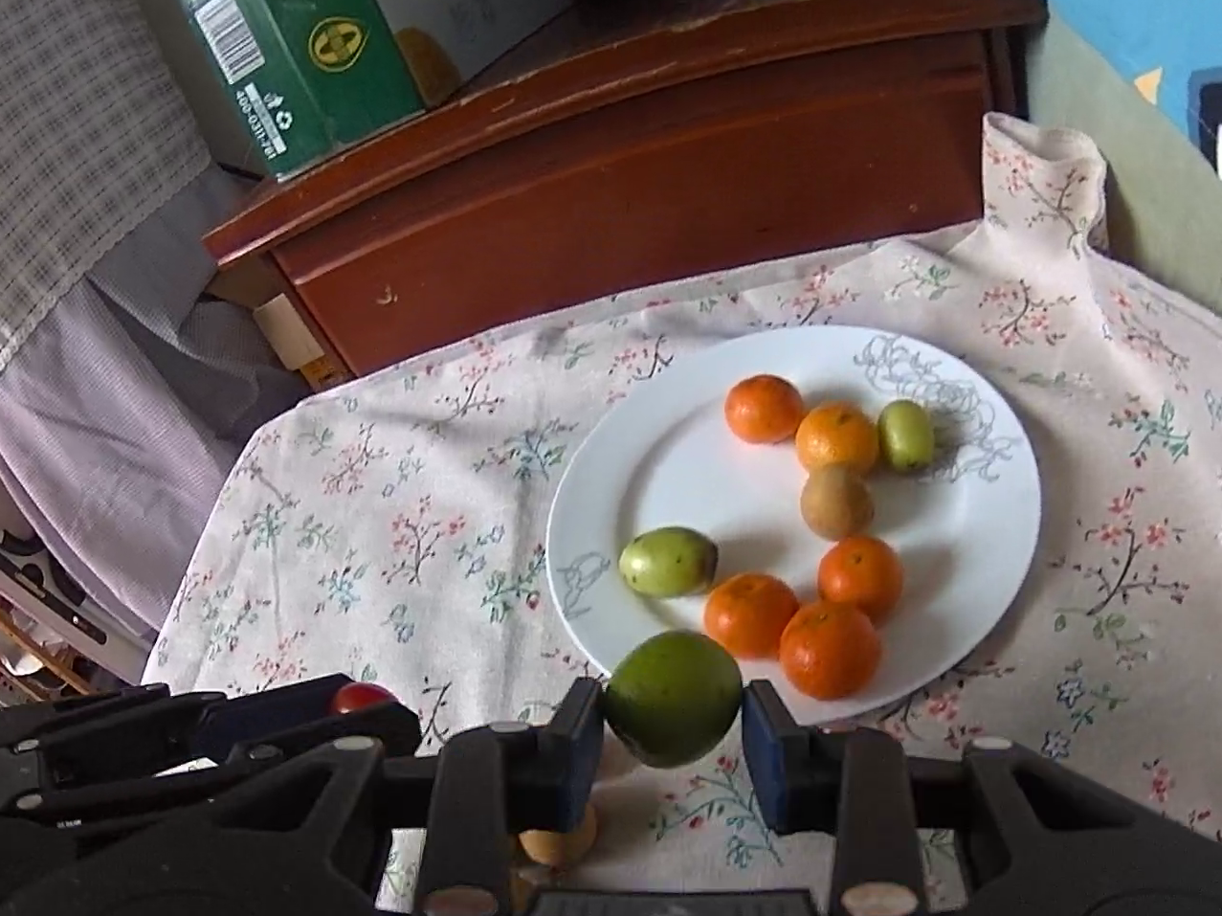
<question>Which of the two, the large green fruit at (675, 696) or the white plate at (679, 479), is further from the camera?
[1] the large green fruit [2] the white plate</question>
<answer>[2]</answer>
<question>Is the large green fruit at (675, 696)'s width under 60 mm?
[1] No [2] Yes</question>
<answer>[2]</answer>
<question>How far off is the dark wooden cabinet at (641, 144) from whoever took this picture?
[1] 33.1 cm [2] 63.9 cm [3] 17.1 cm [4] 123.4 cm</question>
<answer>[1]</answer>
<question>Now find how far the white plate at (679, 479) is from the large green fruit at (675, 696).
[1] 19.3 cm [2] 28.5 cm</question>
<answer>[1]</answer>
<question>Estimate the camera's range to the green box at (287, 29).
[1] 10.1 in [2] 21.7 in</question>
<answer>[1]</answer>
